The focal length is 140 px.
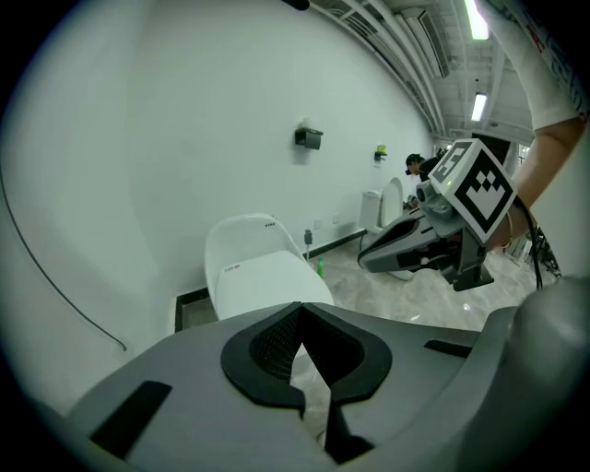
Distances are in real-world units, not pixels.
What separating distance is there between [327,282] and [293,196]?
0.717m

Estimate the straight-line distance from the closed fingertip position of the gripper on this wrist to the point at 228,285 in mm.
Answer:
433

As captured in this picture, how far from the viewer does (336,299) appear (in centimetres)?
90.9

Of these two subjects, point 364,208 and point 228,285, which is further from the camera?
point 364,208

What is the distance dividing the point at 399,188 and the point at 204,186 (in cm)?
151.6

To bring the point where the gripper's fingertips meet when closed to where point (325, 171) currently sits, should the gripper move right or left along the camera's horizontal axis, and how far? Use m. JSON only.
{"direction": "right", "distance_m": 0.221}

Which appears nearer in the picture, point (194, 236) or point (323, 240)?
point (194, 236)

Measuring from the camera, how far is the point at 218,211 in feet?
2.519

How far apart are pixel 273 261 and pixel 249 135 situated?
0.732 m

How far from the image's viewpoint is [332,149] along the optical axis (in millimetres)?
1065

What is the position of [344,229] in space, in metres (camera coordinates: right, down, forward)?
(0.516, -0.058, 1.537)

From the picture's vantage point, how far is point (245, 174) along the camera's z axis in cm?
78.2

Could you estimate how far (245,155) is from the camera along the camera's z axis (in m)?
0.737

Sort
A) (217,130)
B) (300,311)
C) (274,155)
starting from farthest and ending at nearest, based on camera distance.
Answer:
1. (274,155)
2. (217,130)
3. (300,311)

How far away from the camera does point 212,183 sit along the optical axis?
69.1 cm

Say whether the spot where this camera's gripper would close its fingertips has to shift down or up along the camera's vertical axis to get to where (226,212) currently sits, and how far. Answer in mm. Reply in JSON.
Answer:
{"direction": "up", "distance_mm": 187}

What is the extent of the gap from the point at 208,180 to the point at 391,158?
2.243 m

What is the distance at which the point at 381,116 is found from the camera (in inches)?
49.42

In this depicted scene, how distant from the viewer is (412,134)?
6.205 ft

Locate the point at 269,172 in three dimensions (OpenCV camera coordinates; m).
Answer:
(-0.191, -0.404, 0.863)

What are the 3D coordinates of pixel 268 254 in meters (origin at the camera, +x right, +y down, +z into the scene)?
(-0.133, 0.092, 0.606)

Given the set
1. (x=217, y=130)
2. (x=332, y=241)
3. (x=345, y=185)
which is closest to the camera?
(x=217, y=130)

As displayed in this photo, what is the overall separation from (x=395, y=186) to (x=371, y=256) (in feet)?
4.160

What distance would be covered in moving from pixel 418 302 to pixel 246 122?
168.2 centimetres

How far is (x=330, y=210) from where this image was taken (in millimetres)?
1305

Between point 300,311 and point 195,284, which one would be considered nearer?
point 300,311

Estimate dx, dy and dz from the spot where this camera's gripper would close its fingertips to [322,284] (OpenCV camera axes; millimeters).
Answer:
(78, 130, 379)
